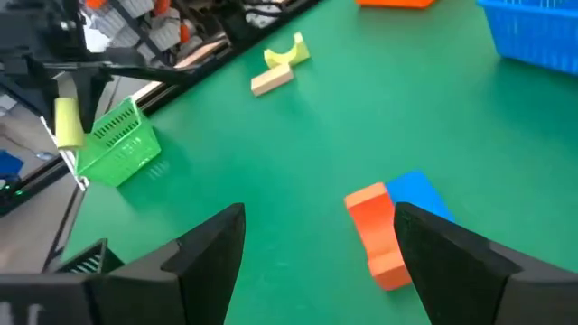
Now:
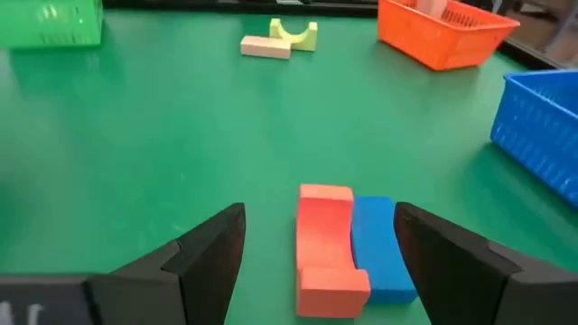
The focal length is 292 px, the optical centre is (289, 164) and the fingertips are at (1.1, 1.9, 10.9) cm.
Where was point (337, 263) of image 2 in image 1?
[394, 246]
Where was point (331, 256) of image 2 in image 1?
[389, 242]
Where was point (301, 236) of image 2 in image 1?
[362, 233]
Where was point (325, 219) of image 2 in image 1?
[373, 216]
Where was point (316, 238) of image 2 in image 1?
[374, 230]
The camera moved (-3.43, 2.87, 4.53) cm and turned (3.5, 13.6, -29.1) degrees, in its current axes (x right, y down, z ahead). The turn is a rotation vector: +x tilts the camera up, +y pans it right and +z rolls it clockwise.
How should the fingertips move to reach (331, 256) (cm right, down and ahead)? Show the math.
In image 1: (389, 242)
Lens distortion: small
Without the rotation = (389, 242) rotated by (-3.5, -13.6, 29.1) degrees = (267, 279)
Shift in x = 267 − 331 = -64 px
Pixels from centre = 267 − 289 = -22 px
Depth = (focal length × move right − pixels from centre × move ahead) / shift = (292 × (-3.43) − (-22) × 4.53) / (-64) = (-1001.56 − (-99.66)) / (-64) = -901.9 / (-64) = 14.1 cm
Right of the camera = (x − centre x) × depth / focal length = (331 − 289) × 14.1 / 292 = 2.0 cm
Down from the camera = (y − centre y) × depth / focal length = (256 − 164) × 14.1 / 292 = 4.4 cm
Offset = (right, down, depth) − fingertips = (2.0, 4.4, 14.1) − (1.1, 1.9, 10.9) = (0.9, 2.5, 3.2) cm
Would the fingertips close on that exact spot? no
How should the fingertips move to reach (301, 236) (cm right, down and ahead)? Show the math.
In image 1: (362, 233)
Lens distortion: small
Without the rotation = (362, 233) rotated by (-3.5, -13.6, 29.1) degrees = (248, 260)
Shift in x = 248 − 301 = -53 px
Pixels from centre = 248 − 289 = -41 px
Depth = (focal length × move right − pixels from centre × move ahead) / shift = (292 × (-3.43) − (-41) × 4.53) / (-53) = (-1001.56 − (-185.73)) / (-53) = -815.83 / (-53) = 15.4 cm
Right of the camera = (x − centre x) × depth / focal length = (301 − 289) × 15.4 / 292 = 0.6 cm
Down from the camera = (y − centre y) × depth / focal length = (236 − 164) × 15.4 / 292 = 3.8 cm
Offset = (right, down, depth) − fingertips = (0.6, 3.8, 15.4) − (1.1, 1.9, 10.9) = (-0.5, 1.9, 4.5) cm
Would the fingertips close on that exact spot? no
